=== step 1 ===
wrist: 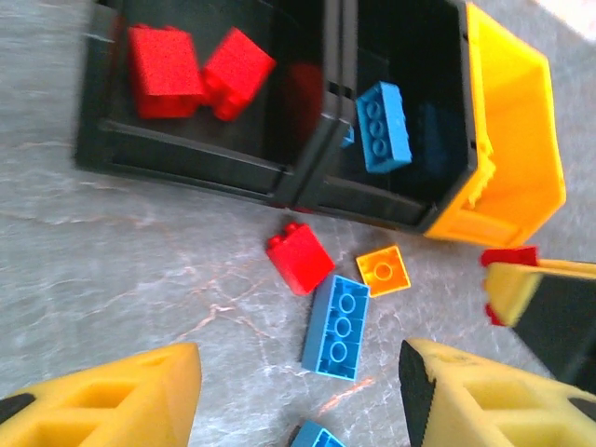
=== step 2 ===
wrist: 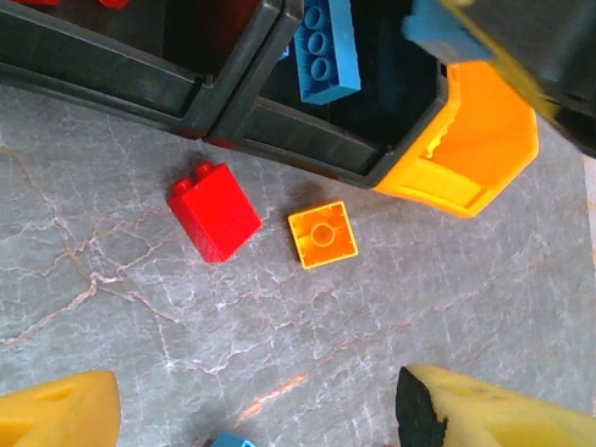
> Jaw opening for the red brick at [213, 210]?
3.5 cm
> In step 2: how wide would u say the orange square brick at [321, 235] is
That'd be about 3.2 cm.
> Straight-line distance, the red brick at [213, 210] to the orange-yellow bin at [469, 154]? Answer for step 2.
approx 22.6 cm
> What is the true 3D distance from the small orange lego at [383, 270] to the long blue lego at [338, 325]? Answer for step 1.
5.6 cm
